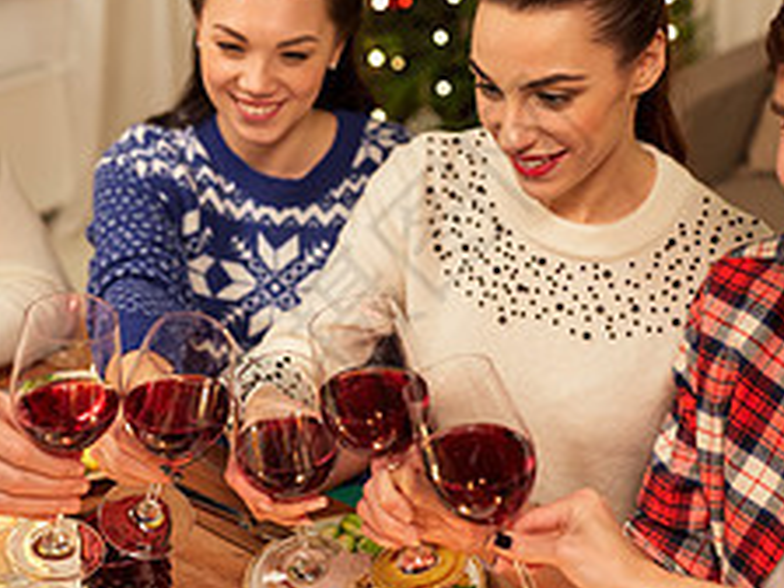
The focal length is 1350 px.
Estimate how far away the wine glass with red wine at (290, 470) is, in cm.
127.1
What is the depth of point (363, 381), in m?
1.291
